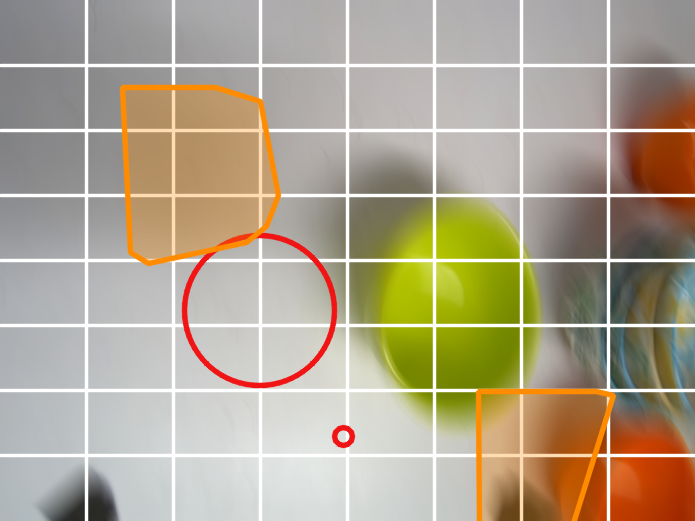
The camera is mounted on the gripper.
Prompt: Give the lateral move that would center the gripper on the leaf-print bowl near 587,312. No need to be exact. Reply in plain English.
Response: Laterally, the leaf-print bowl near 587,312 lies away from the gripper tips by 196 millimetres right.

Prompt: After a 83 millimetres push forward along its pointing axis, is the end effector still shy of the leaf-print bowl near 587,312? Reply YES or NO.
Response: YES

